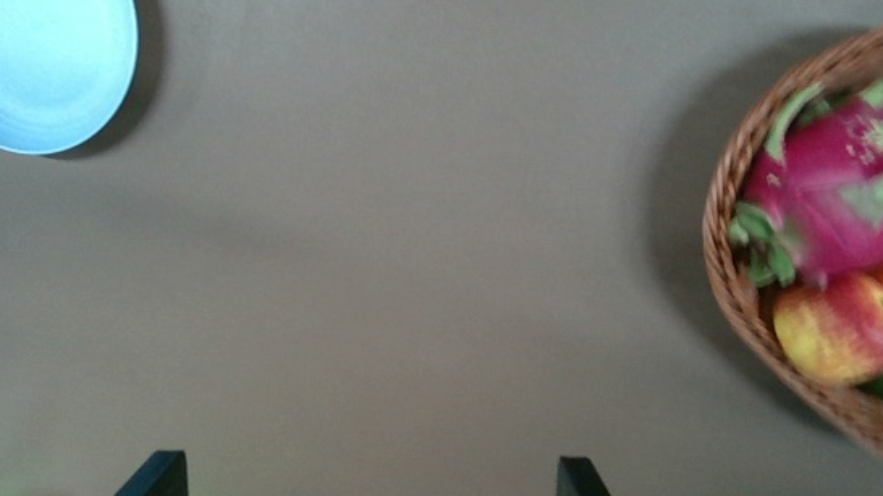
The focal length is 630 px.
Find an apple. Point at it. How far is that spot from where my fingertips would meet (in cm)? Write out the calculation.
Where the fingertips would meet: pixel (373, 492), depth ≈ 16.4 cm
Apple: pixel (841, 325), depth ≈ 38.4 cm
Forward = object depth - fingertip depth = 38.4 - 16.4 = 22.0 cm
Right of the fingertips ≈ 27.5 cm
Down from the fingertips ≈ -1.9 cm
Distance = sqrt(forward^2 + right^2 + down^2) = sqrt(22.0^2 + 27.5^2 + (-1.9)^2) = 35.3 cm
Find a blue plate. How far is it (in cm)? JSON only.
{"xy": [16, 16], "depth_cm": 49.1}
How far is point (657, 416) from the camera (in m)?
0.510
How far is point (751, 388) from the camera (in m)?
0.495
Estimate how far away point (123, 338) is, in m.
0.559
